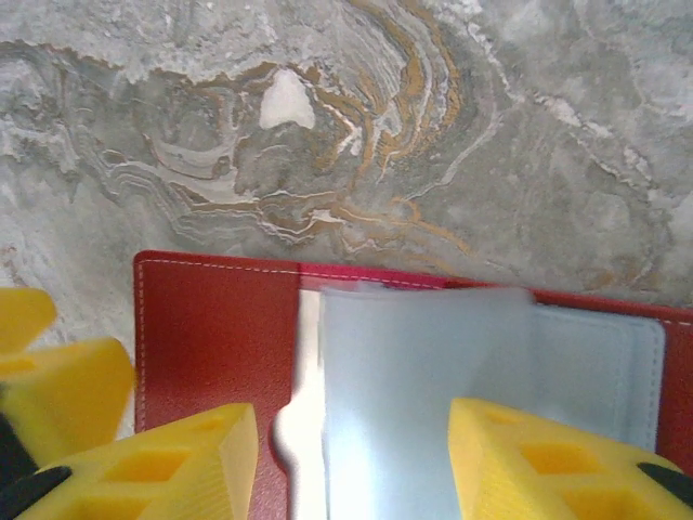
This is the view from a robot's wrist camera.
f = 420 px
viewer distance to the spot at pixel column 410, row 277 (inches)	4
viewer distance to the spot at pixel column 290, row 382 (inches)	5
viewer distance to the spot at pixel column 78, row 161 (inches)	8
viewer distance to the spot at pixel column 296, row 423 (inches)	5
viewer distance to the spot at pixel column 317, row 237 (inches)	5
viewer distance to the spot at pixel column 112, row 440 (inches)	4
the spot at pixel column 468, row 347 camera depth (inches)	4
